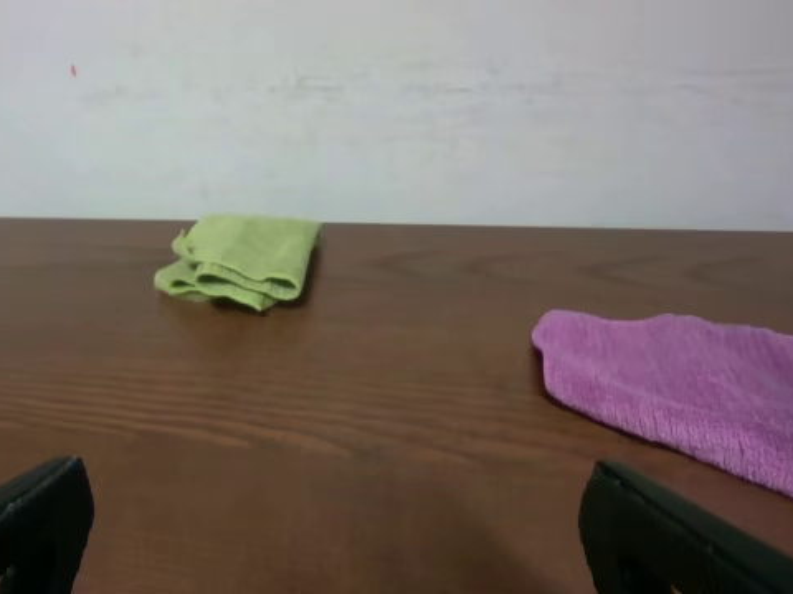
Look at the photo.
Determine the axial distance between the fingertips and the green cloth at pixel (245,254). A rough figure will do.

The gripper's remaining advance to be level with the green cloth at pixel (245,254) is 38 cm.

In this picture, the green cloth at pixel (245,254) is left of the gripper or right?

From the hand's current position, the green cloth at pixel (245,254) is to the left.

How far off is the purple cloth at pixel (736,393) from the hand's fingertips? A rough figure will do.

The purple cloth at pixel (736,393) is located 37 cm from the end effector's fingertips.

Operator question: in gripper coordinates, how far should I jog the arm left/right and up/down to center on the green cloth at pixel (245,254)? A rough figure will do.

Aligning the claw with the green cloth at pixel (245,254) in the gripper's own frame takes 8 cm to the left and 10 cm down.

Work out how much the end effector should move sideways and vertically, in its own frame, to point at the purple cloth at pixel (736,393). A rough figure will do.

To center the purple cloth at pixel (736,393) on the tool axis, the gripper moves 27 cm to the right and 14 cm down.

